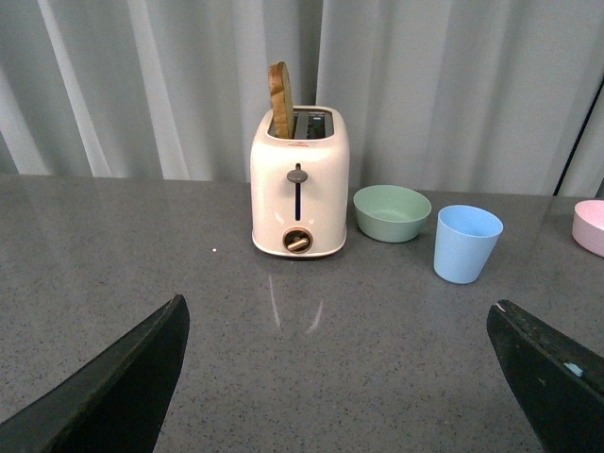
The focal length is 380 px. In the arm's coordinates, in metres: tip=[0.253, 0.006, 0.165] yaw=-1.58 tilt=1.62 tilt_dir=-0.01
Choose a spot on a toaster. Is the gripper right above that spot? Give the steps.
Toaster: pixel (298, 175)
Going straight down, the gripper lands: below the picture
Gap right in the picture ≈ -0.010 m
Gap up in the picture ≈ 0.341 m
Picture right, in the arm's axes = (cos(yaw), sin(yaw)) = (cos(-1.58), sin(-1.58)) = (-0.009, -1.000)
Picture up, in the arm's axes = (-sin(yaw), cos(yaw)) = (1.000, -0.009)
Move = gap right × picture right + gap up × picture up = -0.010 × (-0.009, -1.000) + 0.341 × (1.000, -0.009) = (0.341, 0.007) m
Target = tip + move = (0.253, 0.006) + (0.341, 0.007) = (0.594, 0.013) m
Distance to move = √(0.341² + 0.007²) = 0.341 m
Lined up (within 0.02 m)? 0.341 ≥ 0.02, so no
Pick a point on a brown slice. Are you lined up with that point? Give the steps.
Brown slice: pixel (279, 87)
Going straight down, the gripper lands: below the picture
Gap right in the picture ≈ -0.037 m
Gap up in the picture ≈ 0.437 m
Picture right, in the arm's axes = (cos(yaw), sin(yaw)) = (cos(-1.58), sin(-1.58)) = (-0.009, -1.000)
Picture up, in the arm's axes = (-sin(yaw), cos(yaw)) = (1.000, -0.009)
Move = gap right × picture right + gap up × picture up = -0.037 × (-0.009, -1.000) + 0.437 × (1.000, -0.009) = (0.437, 0.033) m
Target = tip + move = (0.253, 0.006) + (0.437, 0.033) = (0.690, 0.039) m
Distance to move = √(0.437² + 0.033²) = 0.438 m
Lined up (within 0.02 m)? 0.438 ≥ 0.02, so no
